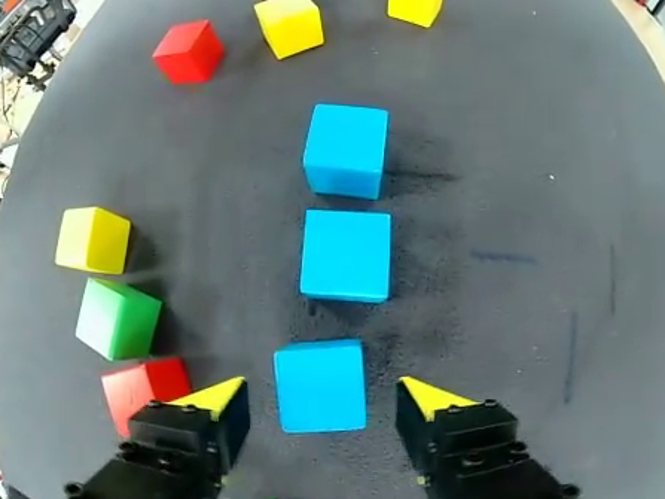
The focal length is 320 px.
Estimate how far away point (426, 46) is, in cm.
15.3
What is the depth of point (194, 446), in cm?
6.4
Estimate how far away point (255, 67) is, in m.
0.16
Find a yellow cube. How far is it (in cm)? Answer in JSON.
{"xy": [289, 18], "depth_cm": 13.1}
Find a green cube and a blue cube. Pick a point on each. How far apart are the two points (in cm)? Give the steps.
Green cube: at (118, 320), depth ~ 11.0 cm
Blue cube: at (345, 145), depth ~ 11.4 cm
Offset across the image ~ 11.8 cm
Depth offset = 11.4 - 11.0 = 0.4 cm
Straight-line distance = sqrt(offset across the image**2 + depth offset**2) = sqrt(11.8**2 + 0.4**2) = 11.8 cm
